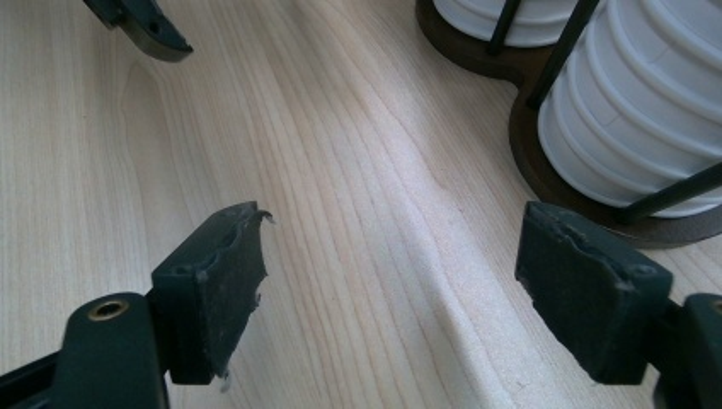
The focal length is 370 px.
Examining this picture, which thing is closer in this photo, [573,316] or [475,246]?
[573,316]

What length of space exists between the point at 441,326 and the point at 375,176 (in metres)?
0.074

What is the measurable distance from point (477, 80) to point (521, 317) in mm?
123

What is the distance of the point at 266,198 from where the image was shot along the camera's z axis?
17.8 centimetres

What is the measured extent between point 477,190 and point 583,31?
7.4cm

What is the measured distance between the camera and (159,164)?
188 mm

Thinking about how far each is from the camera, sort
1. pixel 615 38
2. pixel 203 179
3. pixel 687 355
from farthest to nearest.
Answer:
1. pixel 203 179
2. pixel 615 38
3. pixel 687 355

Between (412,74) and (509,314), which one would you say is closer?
(509,314)

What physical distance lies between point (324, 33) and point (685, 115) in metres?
0.178

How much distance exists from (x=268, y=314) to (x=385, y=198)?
7.3cm

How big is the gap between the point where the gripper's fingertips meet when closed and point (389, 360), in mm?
66

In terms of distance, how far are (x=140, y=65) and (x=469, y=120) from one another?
0.625ft

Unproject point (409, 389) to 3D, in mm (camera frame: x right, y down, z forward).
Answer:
(19, 72, 142)

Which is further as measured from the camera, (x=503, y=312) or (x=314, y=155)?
(x=314, y=155)

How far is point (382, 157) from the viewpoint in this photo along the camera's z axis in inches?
7.21

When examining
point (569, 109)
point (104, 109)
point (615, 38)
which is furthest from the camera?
point (104, 109)

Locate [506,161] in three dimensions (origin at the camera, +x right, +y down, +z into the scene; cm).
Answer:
(7.1, -2.1, 17.9)

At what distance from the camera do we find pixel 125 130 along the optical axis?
19.8 centimetres

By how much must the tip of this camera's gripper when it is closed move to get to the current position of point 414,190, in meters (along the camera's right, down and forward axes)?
(0.017, -0.013, 0.063)

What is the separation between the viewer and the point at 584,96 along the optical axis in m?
0.135

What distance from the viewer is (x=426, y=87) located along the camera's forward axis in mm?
199

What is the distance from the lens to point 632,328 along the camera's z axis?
0.211 ft

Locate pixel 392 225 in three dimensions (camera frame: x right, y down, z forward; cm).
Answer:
(1.5, 1.0, 16.9)

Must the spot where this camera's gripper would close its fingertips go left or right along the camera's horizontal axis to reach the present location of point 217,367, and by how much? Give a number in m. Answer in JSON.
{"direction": "left", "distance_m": 0.036}

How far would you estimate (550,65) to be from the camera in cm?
15.5

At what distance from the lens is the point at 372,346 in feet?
0.489

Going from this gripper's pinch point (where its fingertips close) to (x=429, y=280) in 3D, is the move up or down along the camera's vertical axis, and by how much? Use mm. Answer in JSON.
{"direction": "down", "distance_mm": 26}
